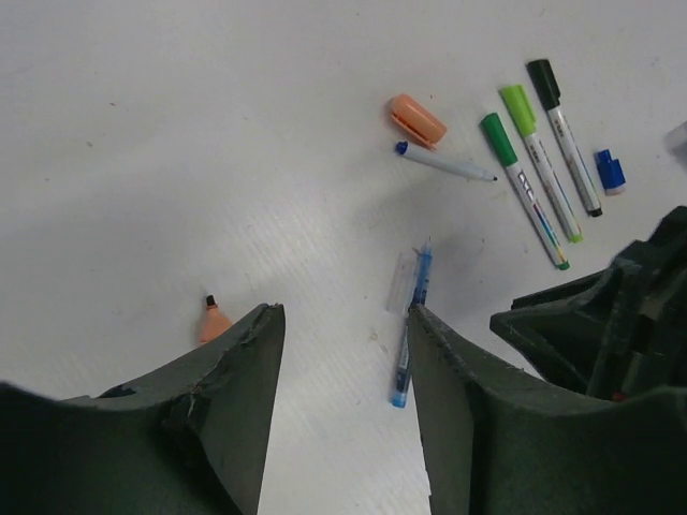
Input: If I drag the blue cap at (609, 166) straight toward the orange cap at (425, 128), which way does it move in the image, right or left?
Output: left
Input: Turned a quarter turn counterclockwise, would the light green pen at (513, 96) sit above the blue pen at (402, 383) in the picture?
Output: yes
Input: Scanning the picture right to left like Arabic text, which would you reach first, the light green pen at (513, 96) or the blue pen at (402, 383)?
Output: the light green pen
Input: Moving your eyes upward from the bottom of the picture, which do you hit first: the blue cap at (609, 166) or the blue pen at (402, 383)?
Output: the blue pen
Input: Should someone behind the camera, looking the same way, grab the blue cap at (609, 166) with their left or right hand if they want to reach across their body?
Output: left
